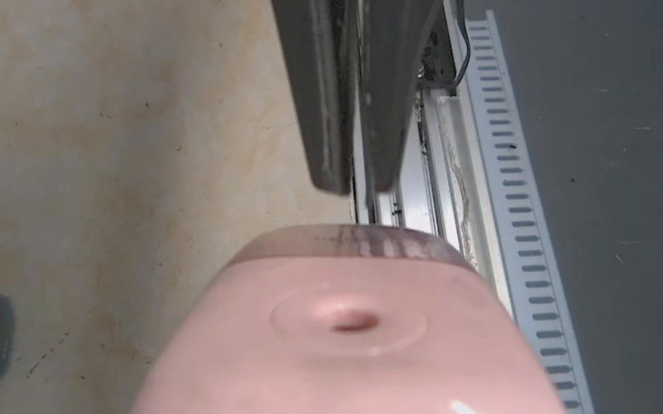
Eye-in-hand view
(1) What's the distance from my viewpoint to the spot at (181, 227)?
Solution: 38.0 cm
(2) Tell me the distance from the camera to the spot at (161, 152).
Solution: 40.3 cm
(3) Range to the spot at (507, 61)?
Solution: 45.0 cm
